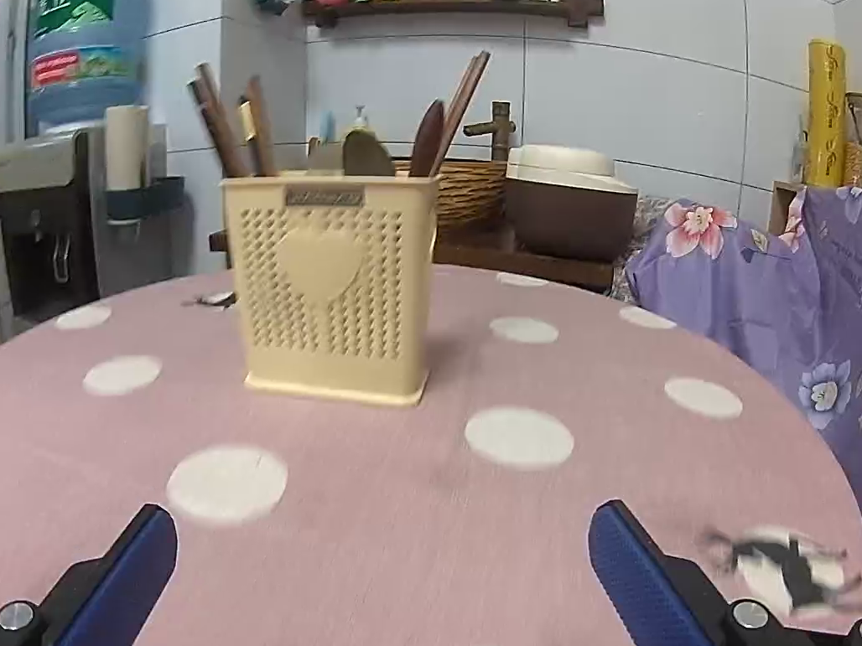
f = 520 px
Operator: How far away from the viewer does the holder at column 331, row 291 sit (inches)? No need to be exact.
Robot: 13 inches.
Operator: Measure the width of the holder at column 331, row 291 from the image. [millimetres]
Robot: 136 millimetres.
